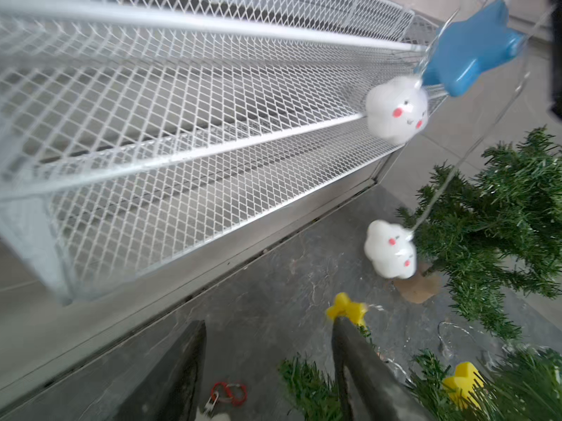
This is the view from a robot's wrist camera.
estimated depth of point (42,353) ... 29.8 centimetres.
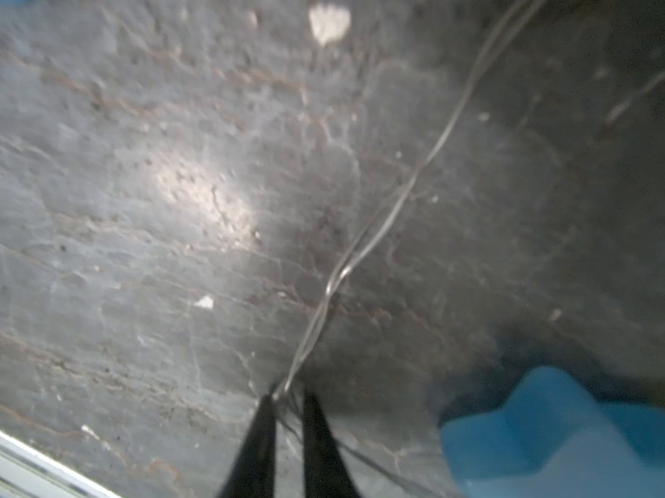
estimated depth of point (596,207) ... 6.9 centimetres.
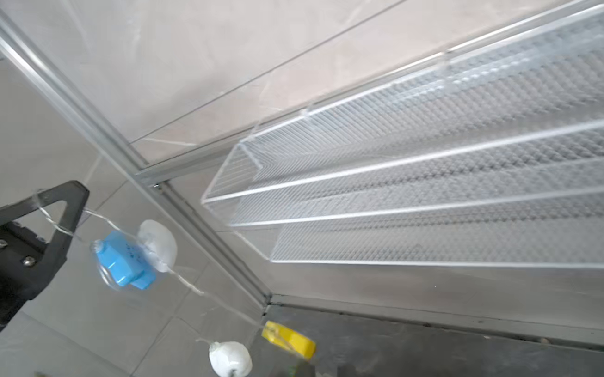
estimated depth of point (211,143) ... 50.7 centimetres.
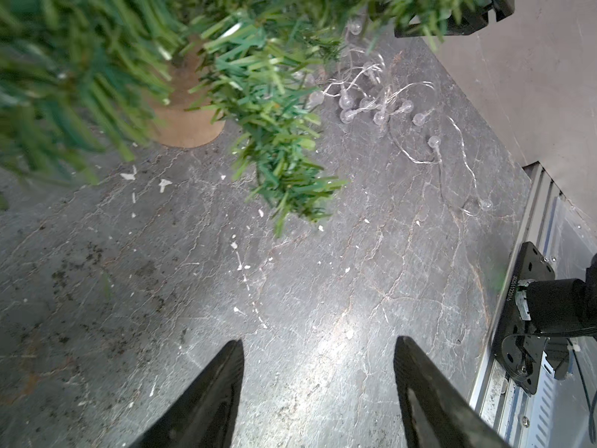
estimated depth of point (104,21) ... 7.6 centimetres.
